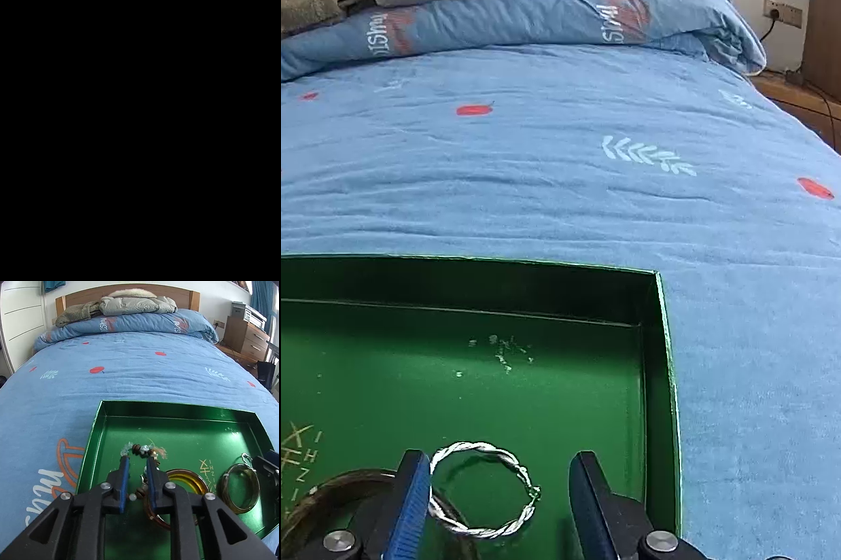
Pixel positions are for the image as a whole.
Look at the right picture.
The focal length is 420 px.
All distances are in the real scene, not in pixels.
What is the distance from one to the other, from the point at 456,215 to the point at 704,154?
0.855ft

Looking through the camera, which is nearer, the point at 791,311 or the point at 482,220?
the point at 791,311

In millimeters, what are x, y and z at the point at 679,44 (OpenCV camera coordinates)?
(310, -597, 906)

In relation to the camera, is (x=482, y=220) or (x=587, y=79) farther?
(x=587, y=79)

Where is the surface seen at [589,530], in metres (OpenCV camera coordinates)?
(0.008, 0.057, 0.084)

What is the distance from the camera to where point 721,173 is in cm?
36.6

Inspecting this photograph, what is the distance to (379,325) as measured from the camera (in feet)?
0.647

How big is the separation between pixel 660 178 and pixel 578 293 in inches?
7.70

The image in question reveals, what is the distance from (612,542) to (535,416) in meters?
0.095

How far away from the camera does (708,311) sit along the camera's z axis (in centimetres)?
21.9

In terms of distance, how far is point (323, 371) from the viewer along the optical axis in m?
0.175

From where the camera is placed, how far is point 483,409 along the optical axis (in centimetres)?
16.6

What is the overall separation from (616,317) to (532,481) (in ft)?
0.286

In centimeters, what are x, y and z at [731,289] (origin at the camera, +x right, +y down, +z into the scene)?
(10.2, 0.2, 23.5)

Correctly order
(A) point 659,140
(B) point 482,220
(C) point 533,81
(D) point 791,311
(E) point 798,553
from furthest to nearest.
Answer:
(C) point 533,81 → (A) point 659,140 → (B) point 482,220 → (D) point 791,311 → (E) point 798,553

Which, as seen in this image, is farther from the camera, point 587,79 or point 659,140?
point 587,79

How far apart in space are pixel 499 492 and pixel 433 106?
493mm

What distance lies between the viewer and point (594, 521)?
8.2 centimetres

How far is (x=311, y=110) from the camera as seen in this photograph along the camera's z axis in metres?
0.573

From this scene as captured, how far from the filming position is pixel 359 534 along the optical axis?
0.219 feet

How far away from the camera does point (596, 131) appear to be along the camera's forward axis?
0.422 meters

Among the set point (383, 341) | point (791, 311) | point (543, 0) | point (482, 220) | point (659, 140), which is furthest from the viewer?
point (543, 0)

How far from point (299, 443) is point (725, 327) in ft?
0.704
